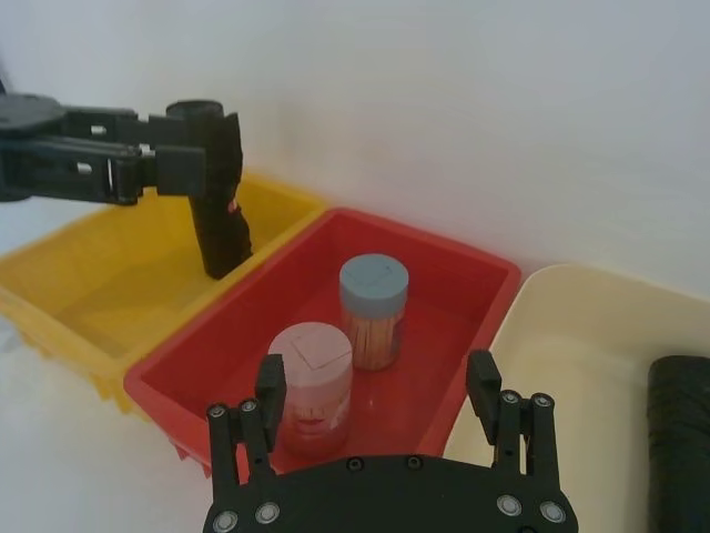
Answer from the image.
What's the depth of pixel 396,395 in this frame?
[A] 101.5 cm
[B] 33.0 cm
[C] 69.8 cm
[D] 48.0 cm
B
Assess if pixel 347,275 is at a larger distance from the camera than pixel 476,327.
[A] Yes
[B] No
B
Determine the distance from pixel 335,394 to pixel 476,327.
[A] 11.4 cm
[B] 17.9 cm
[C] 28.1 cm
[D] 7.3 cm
B
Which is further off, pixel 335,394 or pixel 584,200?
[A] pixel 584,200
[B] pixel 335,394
A
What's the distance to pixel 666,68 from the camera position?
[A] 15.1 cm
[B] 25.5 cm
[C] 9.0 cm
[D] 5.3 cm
B
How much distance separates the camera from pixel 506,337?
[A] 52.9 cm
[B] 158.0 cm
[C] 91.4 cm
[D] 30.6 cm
D
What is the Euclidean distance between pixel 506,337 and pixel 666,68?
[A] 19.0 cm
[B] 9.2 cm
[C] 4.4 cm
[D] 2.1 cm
A
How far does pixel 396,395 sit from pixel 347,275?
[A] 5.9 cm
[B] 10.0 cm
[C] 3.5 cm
B
